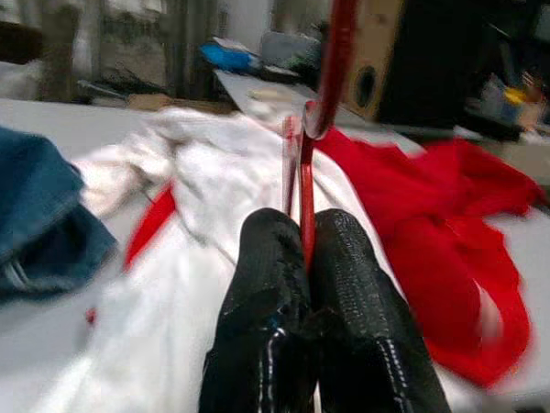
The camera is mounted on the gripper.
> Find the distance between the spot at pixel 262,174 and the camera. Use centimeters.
32.1 cm
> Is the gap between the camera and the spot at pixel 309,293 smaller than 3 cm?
no
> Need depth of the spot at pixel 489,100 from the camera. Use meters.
1.126 m
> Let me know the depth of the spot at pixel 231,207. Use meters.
0.276 m
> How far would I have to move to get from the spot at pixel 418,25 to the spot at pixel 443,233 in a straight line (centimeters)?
76.6 cm
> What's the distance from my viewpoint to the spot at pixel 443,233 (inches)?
11.4 in
